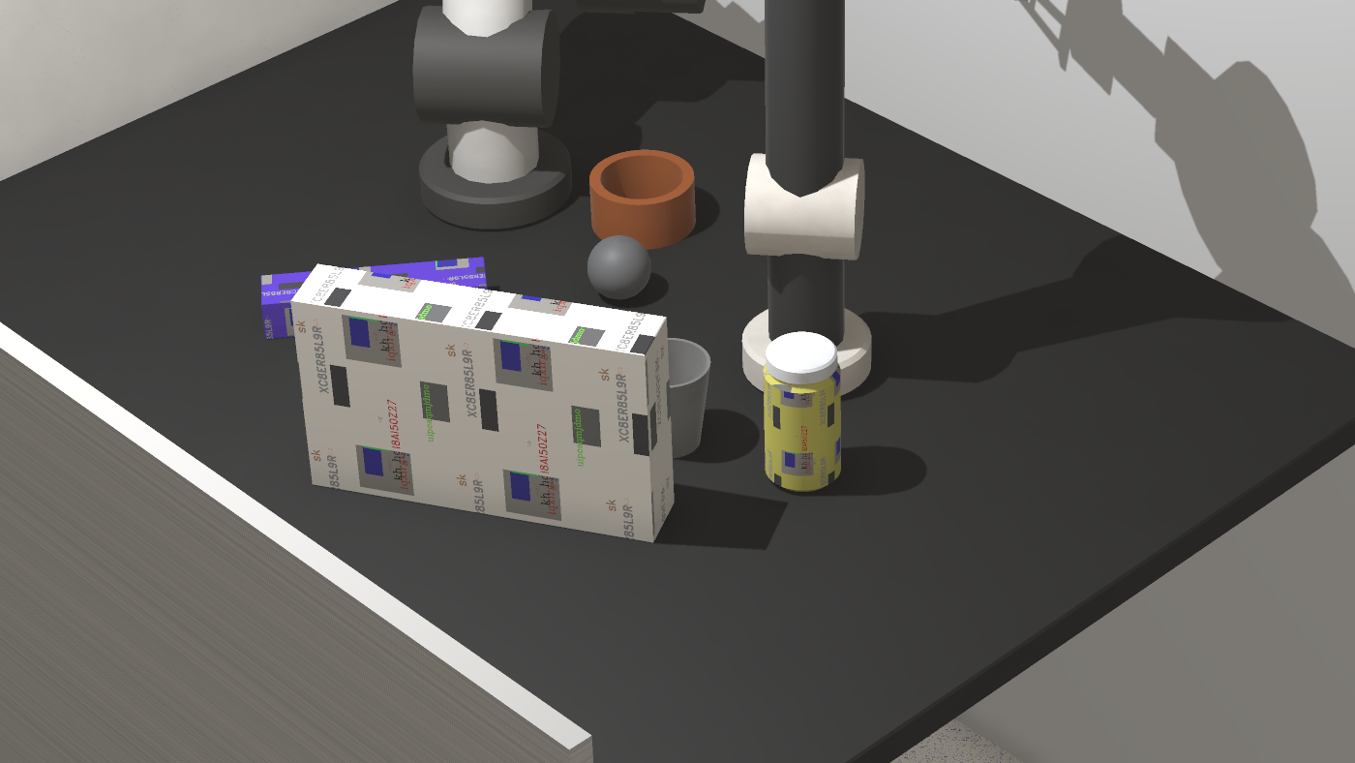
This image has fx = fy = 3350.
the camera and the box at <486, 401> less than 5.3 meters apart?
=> yes
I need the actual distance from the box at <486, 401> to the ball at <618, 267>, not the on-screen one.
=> around 0.32 meters
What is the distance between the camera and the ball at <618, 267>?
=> around 2.94 meters
